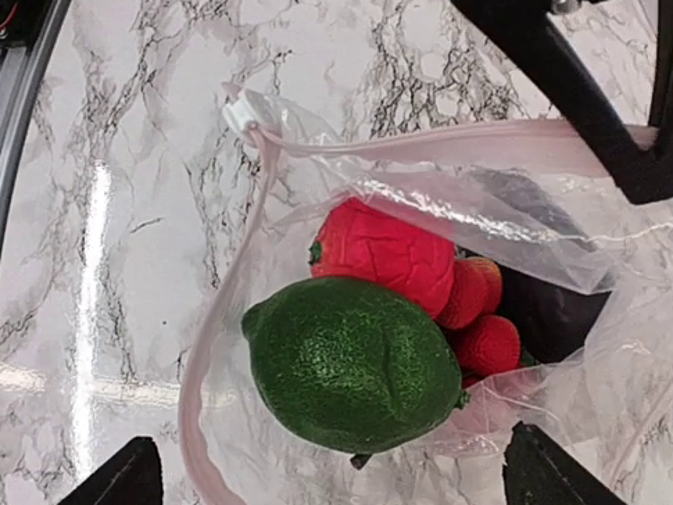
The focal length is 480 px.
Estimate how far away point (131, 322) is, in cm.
31.1
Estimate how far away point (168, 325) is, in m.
0.315
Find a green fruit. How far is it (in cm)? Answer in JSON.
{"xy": [354, 368], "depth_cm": 15.1}
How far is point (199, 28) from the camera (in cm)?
40.1
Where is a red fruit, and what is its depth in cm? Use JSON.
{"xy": [362, 243], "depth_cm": 20.2}
